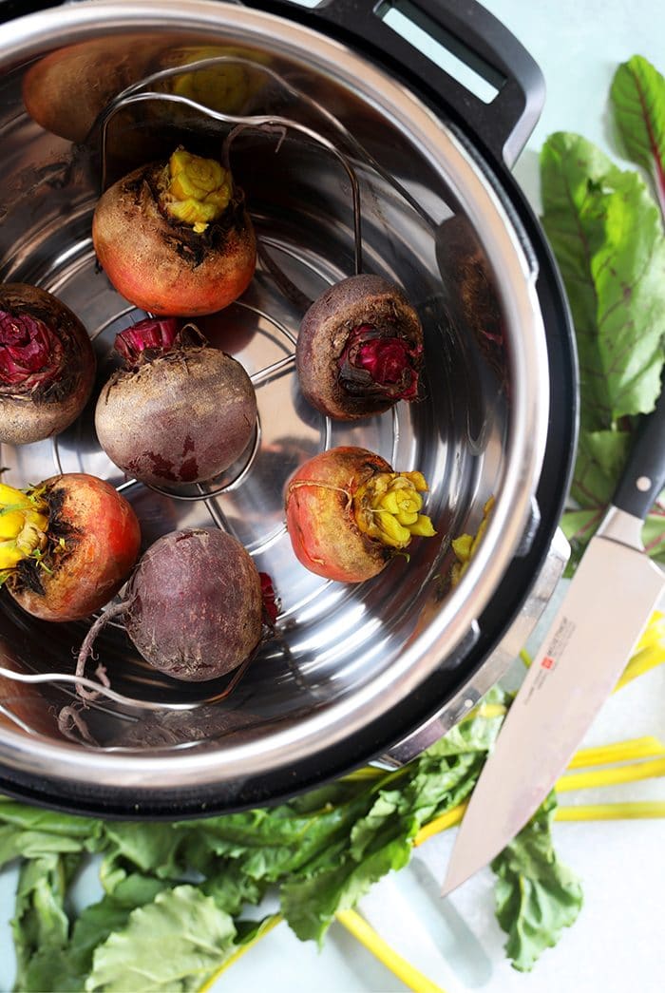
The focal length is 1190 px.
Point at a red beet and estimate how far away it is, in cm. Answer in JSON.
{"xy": [191, 604], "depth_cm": 49.5}
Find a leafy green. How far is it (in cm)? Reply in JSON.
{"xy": [534, 890], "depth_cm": 59.9}
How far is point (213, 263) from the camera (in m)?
0.514
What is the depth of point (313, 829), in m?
0.598
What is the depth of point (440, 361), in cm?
53.3
